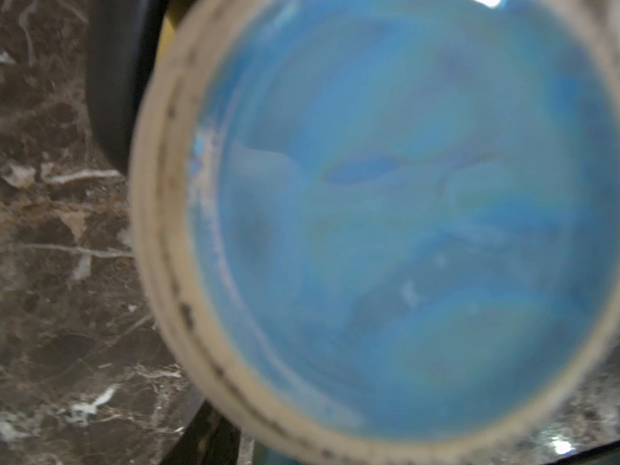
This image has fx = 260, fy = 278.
**Compute the norm of the vector from the surface at x=106, y=450 to the surface at x=71, y=142. Round it.**
roughly 16 centimeters

**The surface at x=562, y=427 or the surface at x=104, y=326: which one is farther away from the camera?**
the surface at x=562, y=427

**Depth to the surface at x=547, y=446, please. Round it.**
roughly 18 centimeters

**Quick one: depth of the surface at x=76, y=20? Round it.**
roughly 13 centimeters

**What's the depth of the surface at x=106, y=450 in this frame? Round it.**
roughly 14 centimeters

**I need to know: is the surface at x=110, y=204 over 28 centimeters from the camera? (yes/no)**
no

**Need depth of the surface at x=71, y=142 from the camera. Round it.**
roughly 13 centimeters

